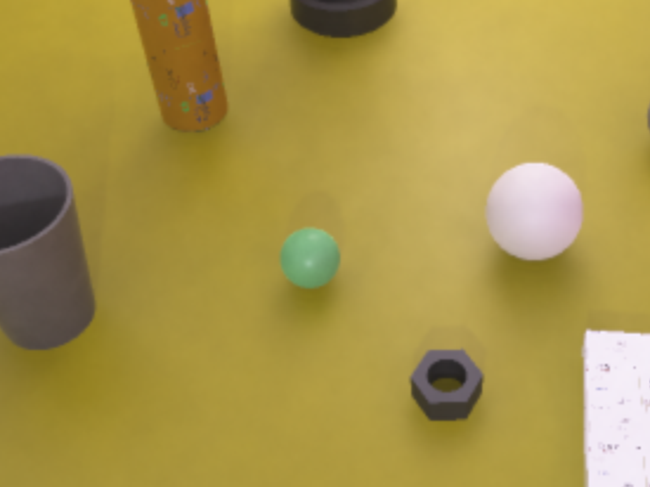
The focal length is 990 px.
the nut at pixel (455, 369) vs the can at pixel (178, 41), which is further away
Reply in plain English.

That would be the can.

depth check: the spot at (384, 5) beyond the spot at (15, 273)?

yes

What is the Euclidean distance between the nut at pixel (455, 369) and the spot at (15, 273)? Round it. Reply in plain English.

Just about 0.27 m.

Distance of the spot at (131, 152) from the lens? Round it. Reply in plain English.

Roughly 0.79 m from the viewpoint.

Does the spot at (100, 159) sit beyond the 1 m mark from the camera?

no

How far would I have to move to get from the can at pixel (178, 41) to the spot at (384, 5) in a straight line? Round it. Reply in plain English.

About 0.21 m, straight-line.

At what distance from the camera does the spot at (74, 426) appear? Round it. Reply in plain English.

Looks like 0.62 m.

